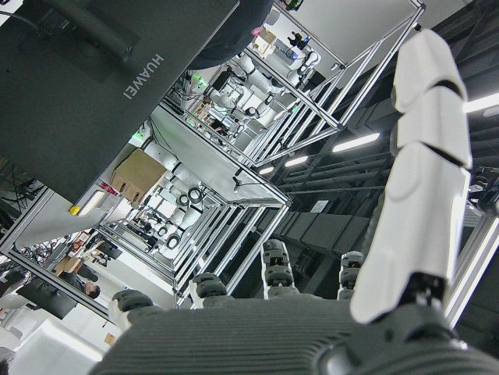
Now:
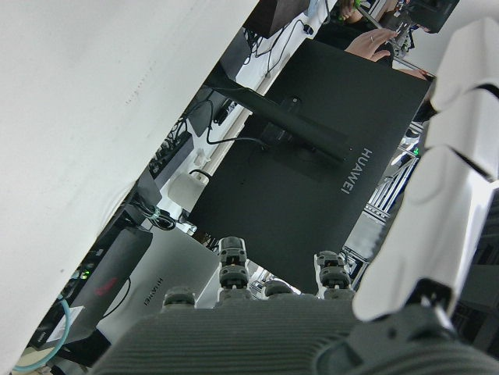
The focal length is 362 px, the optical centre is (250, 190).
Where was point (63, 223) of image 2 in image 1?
out of view
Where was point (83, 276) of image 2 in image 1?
out of view
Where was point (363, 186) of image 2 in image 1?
[150, 93]
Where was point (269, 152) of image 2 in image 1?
[47, 41]
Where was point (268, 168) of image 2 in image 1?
[43, 59]
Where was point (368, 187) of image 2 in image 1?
[153, 96]
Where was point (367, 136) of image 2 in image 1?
[161, 41]
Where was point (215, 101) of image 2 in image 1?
out of view
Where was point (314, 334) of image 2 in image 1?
on the gripper
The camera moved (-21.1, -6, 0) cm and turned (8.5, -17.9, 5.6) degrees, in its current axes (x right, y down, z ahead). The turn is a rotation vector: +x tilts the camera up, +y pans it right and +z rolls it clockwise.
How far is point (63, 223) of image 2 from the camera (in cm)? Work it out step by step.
Match in image 1: out of view, so can't triangulate
Estimated depth ≈ 46.9 cm
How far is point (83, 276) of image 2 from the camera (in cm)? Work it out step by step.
Match in image 1: out of view, so can't triangulate
Estimated depth ≈ 65.4 cm
